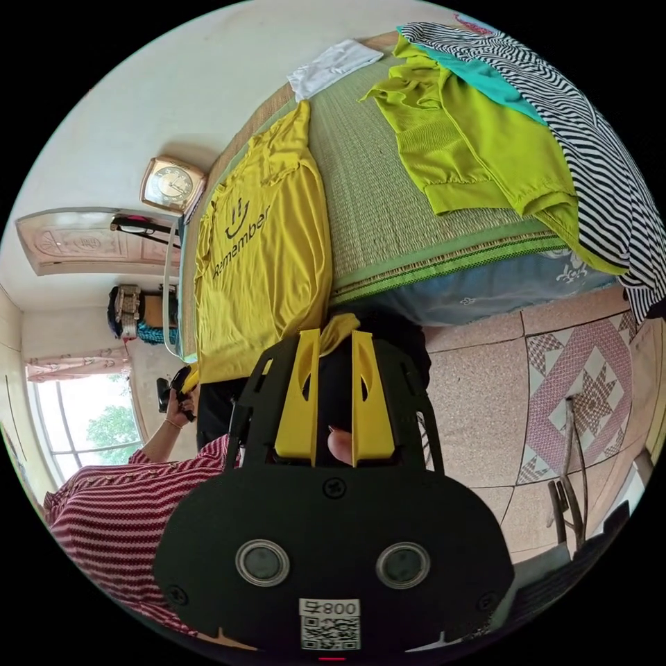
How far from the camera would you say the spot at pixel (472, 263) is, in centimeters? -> Depth: 14.5 cm.
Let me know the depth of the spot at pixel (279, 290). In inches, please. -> Around 11.5 in.
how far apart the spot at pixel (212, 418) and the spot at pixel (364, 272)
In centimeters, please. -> Around 46.3 cm.
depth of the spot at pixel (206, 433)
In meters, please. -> It's 0.372 m away.
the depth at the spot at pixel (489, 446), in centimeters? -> Depth: 52.5 cm.
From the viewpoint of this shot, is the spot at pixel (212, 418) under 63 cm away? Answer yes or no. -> Yes.
